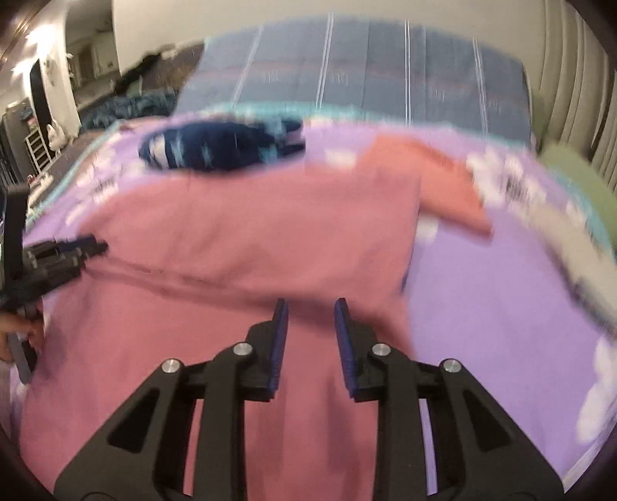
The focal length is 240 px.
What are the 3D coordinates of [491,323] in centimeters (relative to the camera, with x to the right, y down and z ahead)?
(14.5, 6.4, 14.0)

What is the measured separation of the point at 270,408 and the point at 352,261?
0.13 m

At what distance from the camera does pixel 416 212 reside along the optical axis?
217mm

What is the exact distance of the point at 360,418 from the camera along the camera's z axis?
0.360 ft

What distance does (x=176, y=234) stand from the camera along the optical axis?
0.757 feet

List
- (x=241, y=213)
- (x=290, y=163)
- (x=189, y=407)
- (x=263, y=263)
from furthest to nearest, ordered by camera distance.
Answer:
(x=290, y=163) → (x=241, y=213) → (x=263, y=263) → (x=189, y=407)

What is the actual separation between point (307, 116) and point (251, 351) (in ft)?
2.41

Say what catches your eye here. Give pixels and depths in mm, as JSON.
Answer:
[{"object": "folded coral garment", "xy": [443, 180], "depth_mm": 290}]

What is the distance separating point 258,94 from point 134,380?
881 millimetres

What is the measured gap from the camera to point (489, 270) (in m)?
0.18

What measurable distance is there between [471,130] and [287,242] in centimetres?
84.2

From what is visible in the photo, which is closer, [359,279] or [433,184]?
[359,279]

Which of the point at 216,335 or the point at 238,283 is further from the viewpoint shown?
the point at 238,283

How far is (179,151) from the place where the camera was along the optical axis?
1.092 feet

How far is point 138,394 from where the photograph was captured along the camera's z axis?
0.05 m

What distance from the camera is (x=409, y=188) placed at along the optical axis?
0.24 m

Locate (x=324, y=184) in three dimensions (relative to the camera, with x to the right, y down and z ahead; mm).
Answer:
(17, -70, 269)

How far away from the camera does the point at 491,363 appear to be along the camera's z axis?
0.12 metres
